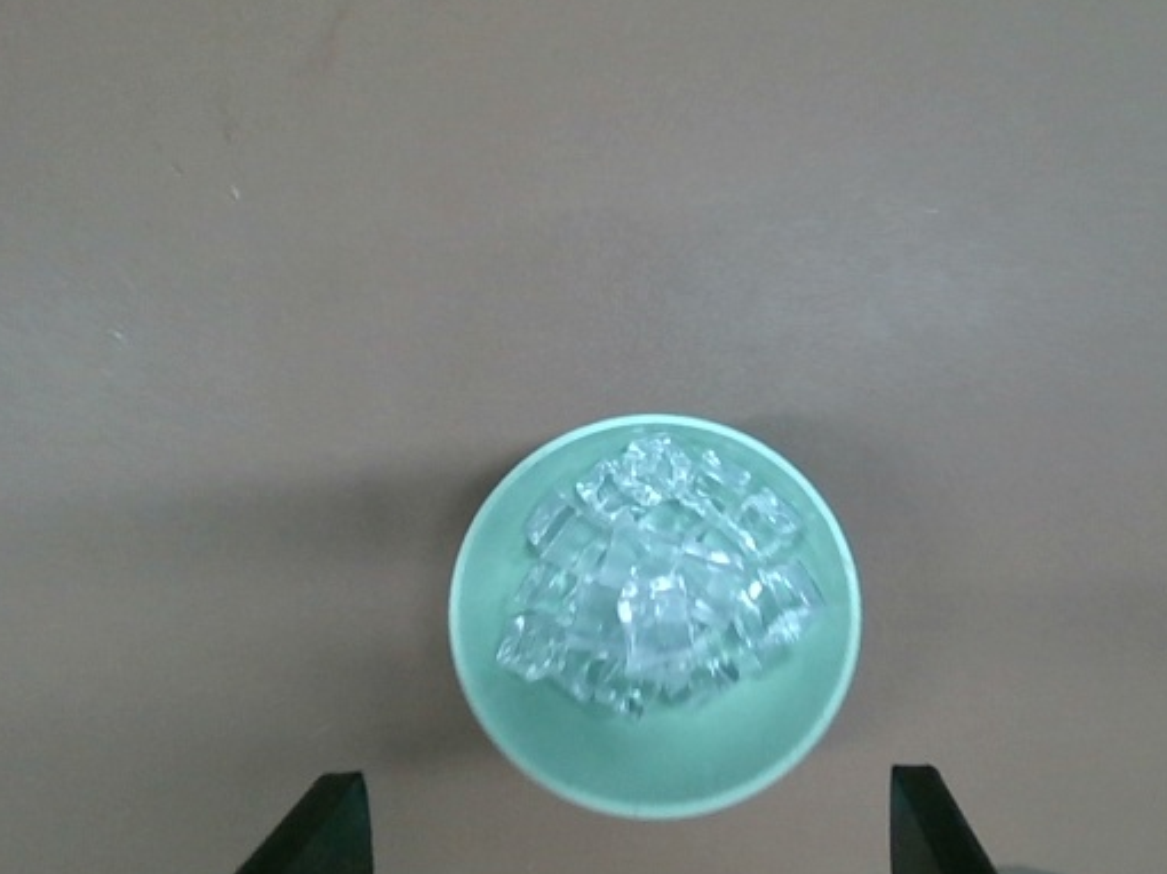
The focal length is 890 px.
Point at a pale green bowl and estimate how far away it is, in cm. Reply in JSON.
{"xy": [680, 763], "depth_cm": 30.8}
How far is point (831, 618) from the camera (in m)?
0.29
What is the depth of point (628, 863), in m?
0.34
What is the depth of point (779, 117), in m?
0.32
